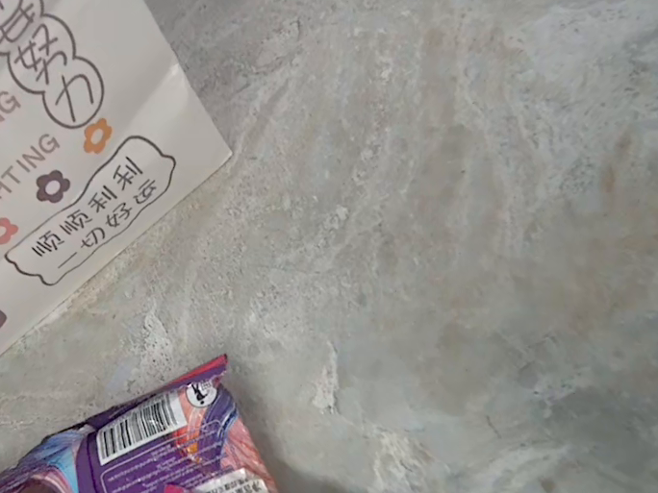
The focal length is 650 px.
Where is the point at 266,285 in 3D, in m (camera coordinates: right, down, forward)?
(-0.028, 0.016, 0.268)

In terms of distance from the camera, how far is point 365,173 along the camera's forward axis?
0.28 m

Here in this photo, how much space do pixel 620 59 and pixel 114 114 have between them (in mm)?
193

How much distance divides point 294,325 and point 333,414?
3.7 cm

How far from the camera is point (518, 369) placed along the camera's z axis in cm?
24.5

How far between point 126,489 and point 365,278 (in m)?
0.12

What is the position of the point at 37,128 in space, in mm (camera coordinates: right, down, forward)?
(-98, -37, 209)

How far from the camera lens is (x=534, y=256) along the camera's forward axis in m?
0.26

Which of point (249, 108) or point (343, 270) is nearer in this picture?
point (343, 270)

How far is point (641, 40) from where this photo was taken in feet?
0.94

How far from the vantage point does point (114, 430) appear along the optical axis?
23.3cm

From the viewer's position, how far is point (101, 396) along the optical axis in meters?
0.26

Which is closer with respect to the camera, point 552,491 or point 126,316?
point 552,491

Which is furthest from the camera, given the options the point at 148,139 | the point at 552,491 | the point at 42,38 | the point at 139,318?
the point at 139,318

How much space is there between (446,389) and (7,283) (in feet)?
0.58

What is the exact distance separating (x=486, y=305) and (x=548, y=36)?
10.7 cm

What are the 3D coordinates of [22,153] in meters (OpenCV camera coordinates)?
(-0.106, -0.030, 0.212)

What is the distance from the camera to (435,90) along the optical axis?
292 mm

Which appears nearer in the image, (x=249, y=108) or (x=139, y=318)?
(x=139, y=318)

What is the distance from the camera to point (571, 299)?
25.2 centimetres

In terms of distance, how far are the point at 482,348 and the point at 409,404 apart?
3.2cm

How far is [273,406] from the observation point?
0.25 meters

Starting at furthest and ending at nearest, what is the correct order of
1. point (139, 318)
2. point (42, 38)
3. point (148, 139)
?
point (139, 318) → point (148, 139) → point (42, 38)
